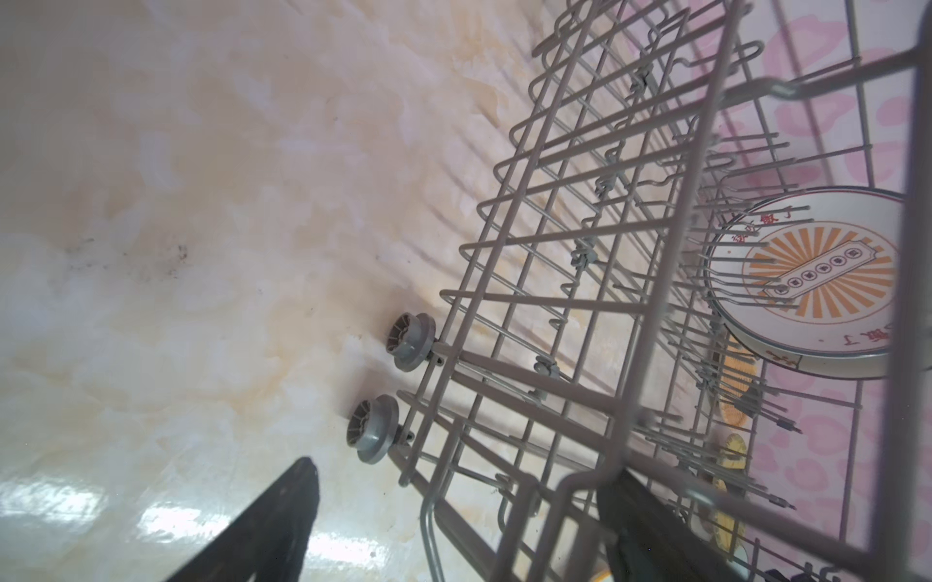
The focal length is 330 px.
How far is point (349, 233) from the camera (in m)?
0.20
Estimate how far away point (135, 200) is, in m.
0.15
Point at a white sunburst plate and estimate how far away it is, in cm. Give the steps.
Location: (833, 257)
Edge pixels: (791, 368), (810, 189)
Span in pixels = sqrt((810 - 791)^2 + (368 - 189)^2) = 180 px
Real span: about 20.9 cm
Depth = focal length * real span / span in pixels = 330 * 20.9 / 180 = 38.3 cm
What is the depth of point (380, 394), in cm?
21.2
